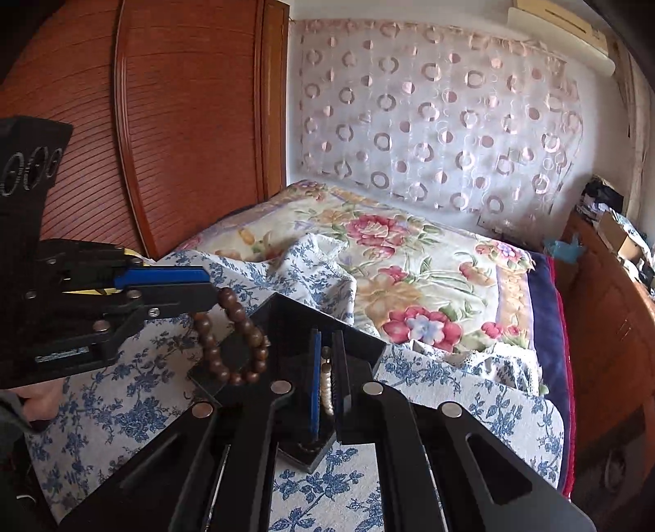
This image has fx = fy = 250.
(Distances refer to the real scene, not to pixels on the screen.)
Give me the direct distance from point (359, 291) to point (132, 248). 86.9 cm
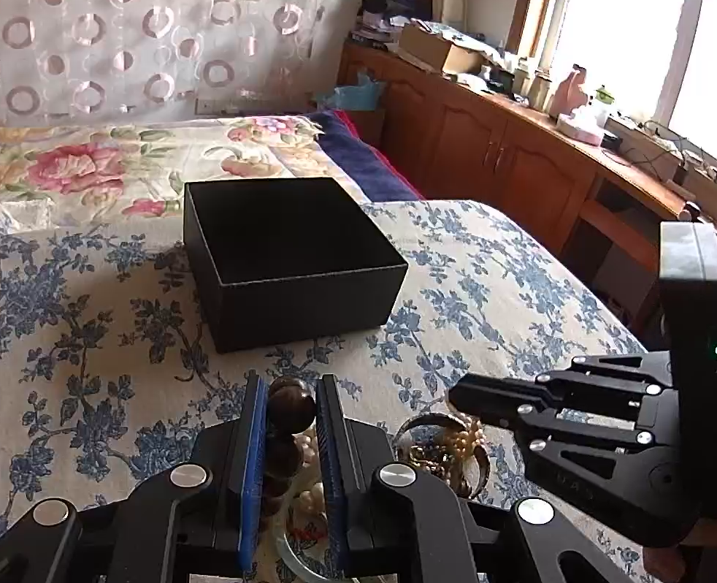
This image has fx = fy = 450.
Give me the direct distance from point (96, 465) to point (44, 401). 5.5 cm
